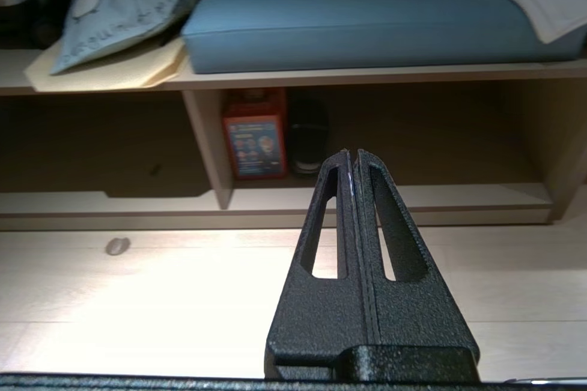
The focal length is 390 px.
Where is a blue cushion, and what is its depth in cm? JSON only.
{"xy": [401, 16], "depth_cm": 68.6}
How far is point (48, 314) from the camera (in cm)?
87.0
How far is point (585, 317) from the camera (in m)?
0.794
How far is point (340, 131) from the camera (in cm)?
115.3
